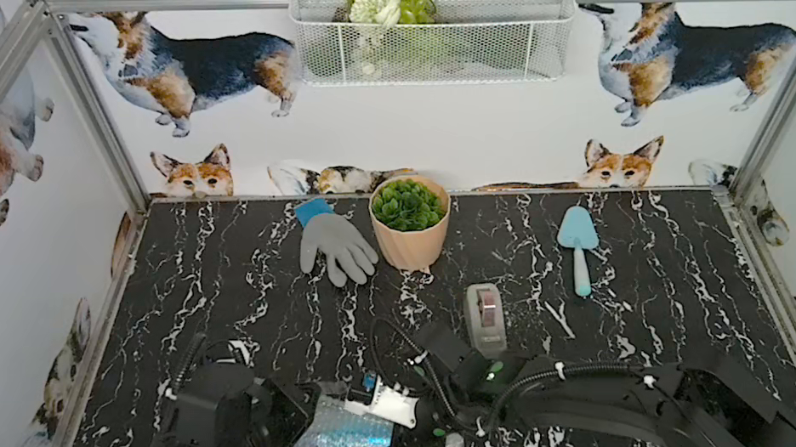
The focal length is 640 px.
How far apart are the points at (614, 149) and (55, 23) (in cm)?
97.2
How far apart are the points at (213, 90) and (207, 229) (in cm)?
26.2
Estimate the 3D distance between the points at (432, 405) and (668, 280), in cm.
55.7
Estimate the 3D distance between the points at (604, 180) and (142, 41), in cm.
87.6
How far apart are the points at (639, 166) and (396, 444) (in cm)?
78.4
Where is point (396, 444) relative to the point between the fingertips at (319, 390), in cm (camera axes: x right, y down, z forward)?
9.6, 6.3, -1.3
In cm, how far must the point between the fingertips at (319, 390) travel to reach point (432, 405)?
14.1
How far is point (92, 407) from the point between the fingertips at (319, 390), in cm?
42.0
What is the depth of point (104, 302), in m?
1.146
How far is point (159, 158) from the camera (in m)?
1.212
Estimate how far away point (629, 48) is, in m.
1.061
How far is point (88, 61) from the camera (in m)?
1.041
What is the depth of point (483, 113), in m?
1.153
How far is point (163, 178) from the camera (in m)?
1.247
